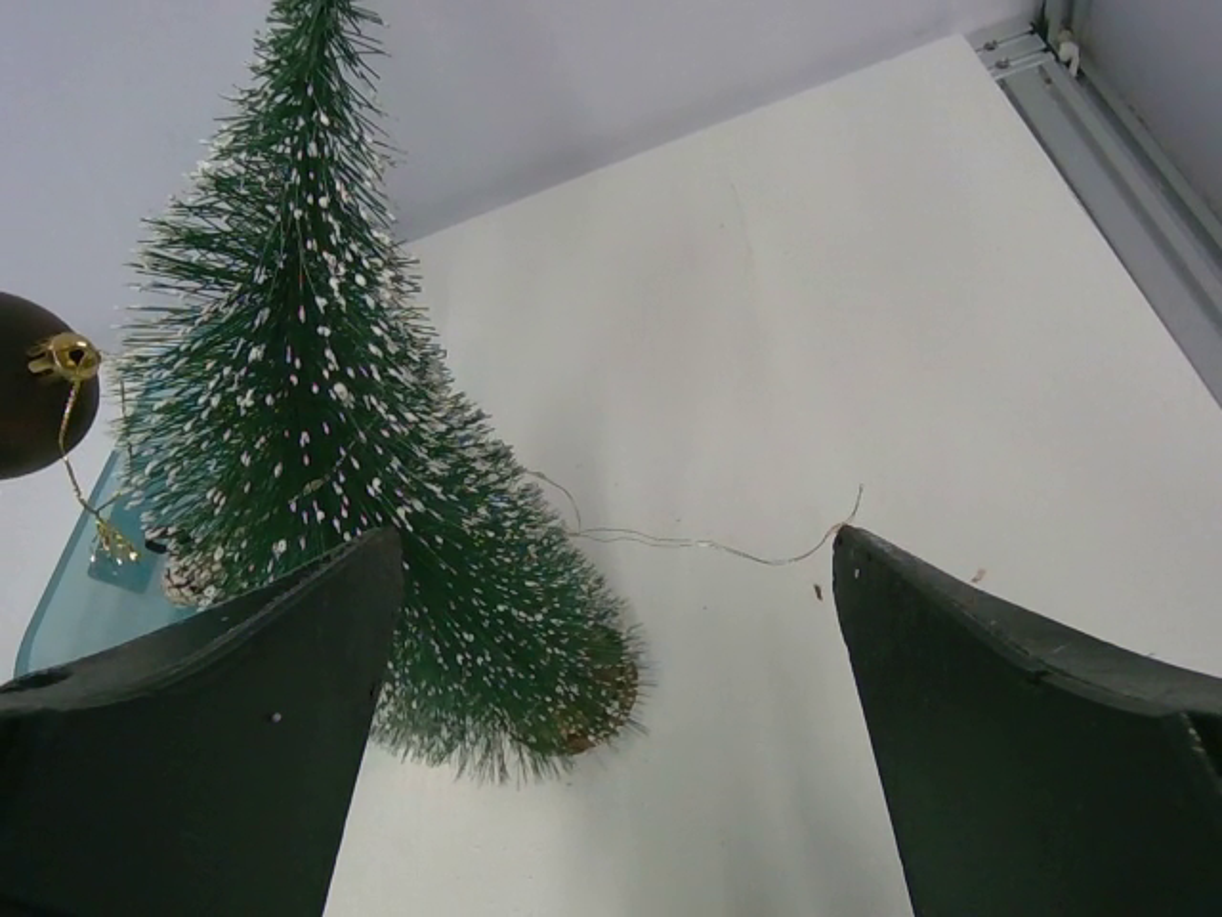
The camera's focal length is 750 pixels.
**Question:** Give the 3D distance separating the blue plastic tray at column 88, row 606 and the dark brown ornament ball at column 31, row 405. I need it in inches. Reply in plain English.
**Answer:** About 19.4 in apart.

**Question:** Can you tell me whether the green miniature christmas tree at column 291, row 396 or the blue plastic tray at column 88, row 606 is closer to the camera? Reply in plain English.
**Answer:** The green miniature christmas tree is nearer.

